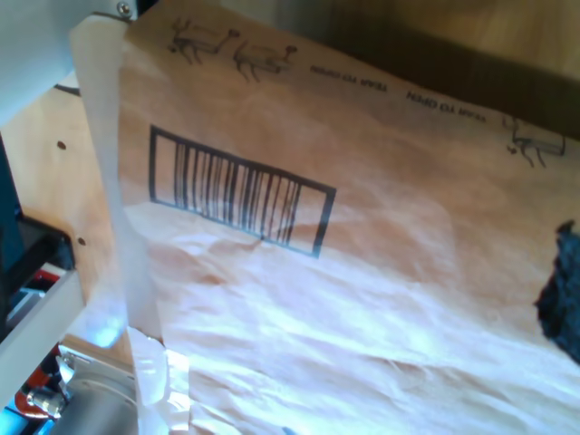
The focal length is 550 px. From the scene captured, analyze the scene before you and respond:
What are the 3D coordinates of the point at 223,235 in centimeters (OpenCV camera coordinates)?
(-2.8, 0.6, 23.9)

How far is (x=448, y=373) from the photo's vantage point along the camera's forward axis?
0.279m

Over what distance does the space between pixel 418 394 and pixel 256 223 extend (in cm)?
15.1

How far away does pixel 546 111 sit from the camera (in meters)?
0.255

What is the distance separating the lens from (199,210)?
22.9 cm

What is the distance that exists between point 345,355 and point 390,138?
16.0 cm

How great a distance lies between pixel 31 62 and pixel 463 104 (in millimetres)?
184

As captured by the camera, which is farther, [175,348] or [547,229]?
[175,348]

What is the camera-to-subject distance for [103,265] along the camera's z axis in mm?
478

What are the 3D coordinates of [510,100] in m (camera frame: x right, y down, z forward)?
(0.103, -0.056, 0.257)

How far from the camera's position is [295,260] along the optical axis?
233mm

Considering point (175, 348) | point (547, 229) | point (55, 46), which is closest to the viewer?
point (547, 229)

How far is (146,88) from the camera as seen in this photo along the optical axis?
0.203 metres

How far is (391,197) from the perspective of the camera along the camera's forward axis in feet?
0.631

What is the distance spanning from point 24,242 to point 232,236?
12.19 inches

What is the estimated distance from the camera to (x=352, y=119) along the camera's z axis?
18.7 cm

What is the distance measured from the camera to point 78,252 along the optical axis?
48.0 centimetres

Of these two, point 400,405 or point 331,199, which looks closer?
point 331,199

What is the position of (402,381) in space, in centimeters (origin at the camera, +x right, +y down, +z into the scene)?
(6.3, 8.7, 30.2)

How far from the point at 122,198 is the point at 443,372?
177 mm

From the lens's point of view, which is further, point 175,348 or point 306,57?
point 175,348

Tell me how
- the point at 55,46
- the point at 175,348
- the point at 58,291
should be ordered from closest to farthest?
the point at 55,46 < the point at 175,348 < the point at 58,291

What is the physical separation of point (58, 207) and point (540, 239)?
0.375m
